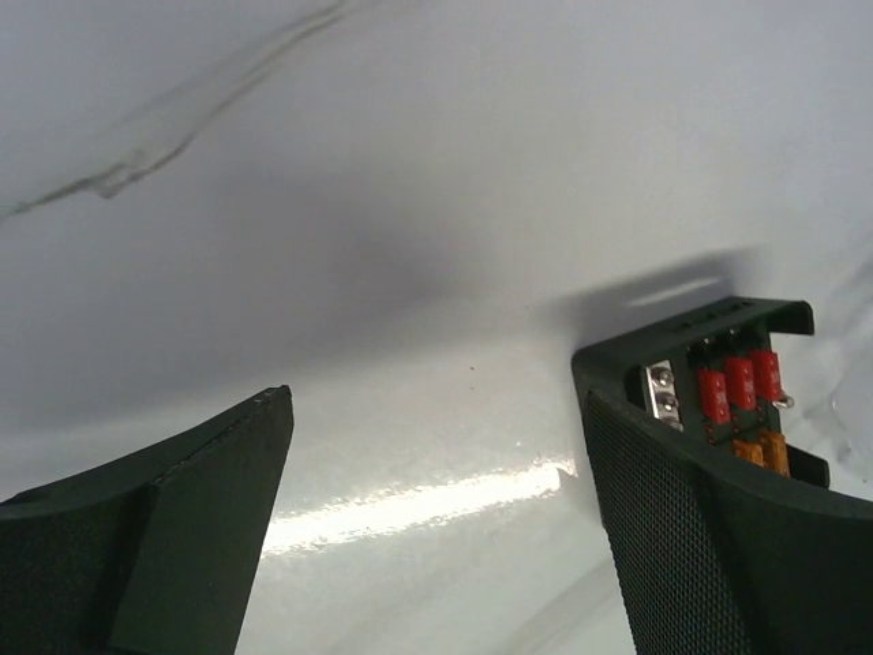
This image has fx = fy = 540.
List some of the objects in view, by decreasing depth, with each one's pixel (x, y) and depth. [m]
clear plastic object: [845, 416], 0.259 m
red blade fuse: [765, 363], 0.202 m
red blade fuse: [740, 373], 0.199 m
red blade fuse: [711, 384], 0.195 m

